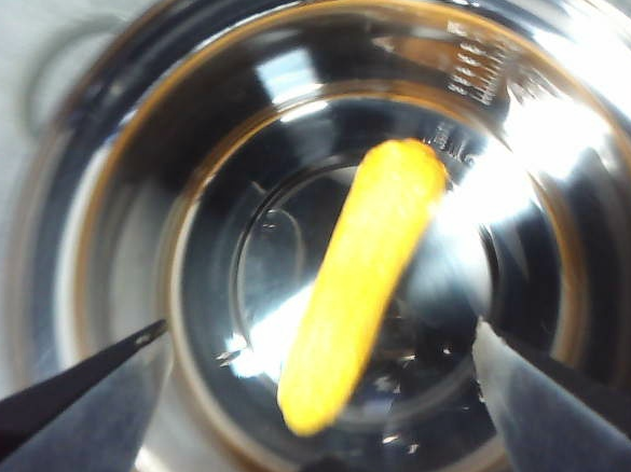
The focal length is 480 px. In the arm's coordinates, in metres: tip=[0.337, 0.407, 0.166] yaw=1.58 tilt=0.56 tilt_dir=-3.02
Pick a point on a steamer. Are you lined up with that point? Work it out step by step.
Steamer: pixel (98, 198)
Where the gripper would land: (333, 332)
Error right in the image ≈ -0.089 m
Error up in the image ≈ 0.049 m
Image right, in the arm's axes = (cos(yaw), sin(yaw)) = (cos(1.58), sin(1.58)) = (-0.009, 1.000)
Image up, in the arm's axes = (-sin(yaw), cos(yaw)) = (-1.000, -0.009)
Move = error right × image right + error up × image up = -0.089 × (-0.009, 1.000) + 0.049 × (-1.000, -0.009) = (-0.048, -0.089) m
Target = tip + move = (0.337, 0.407) + (-0.048, -0.089) = (0.289, 0.318) m
Distance to move = √((-0.048)² + (-0.089)²) = 0.101 m
Lined up (within 0.02 m)? 0.101 ≥ 0.02, so no
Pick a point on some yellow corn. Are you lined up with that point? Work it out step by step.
Yellow corn: pixel (360, 277)
Where the gripper would land: (333, 332)
Error right in the image ≈ 0.011 m
Error up in the image ≈ 0.023 m
Image right, in the arm's axes = (cos(yaw), sin(yaw)) = (cos(1.58), sin(1.58)) = (-0.009, 1.000)
Image up, in the arm's axes = (-sin(yaw), cos(yaw)) = (-1.000, -0.009)
Move = error right × image right + error up × image up = 0.011 × (-0.009, 1.000) + 0.023 × (-1.000, -0.009) = (-0.023, 0.011) m
Target = tip + move = (0.337, 0.407) + (-0.023, 0.011) = (0.314, 0.418) m
Distance to move = √((-0.023)² + 0.011²) = 0.025 m
Lined up (within 0.02 m)? 0.025 ≥ 0.02, so no
